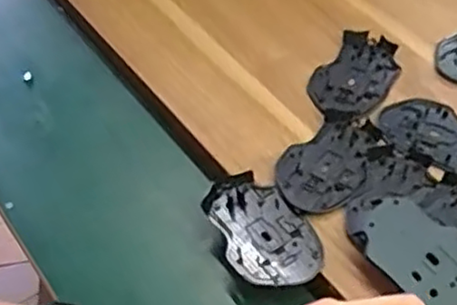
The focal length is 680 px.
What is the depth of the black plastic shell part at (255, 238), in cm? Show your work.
Edge pixels: (212, 186), (309, 284)
Actual size ≈ 11.6 cm
Size in the image = √((309 - 212)² + (284 - 186)²) = 138 px
Depth = focal length × actual size / size in the image = 680 × 11.6 / 138 = 57.2 cm
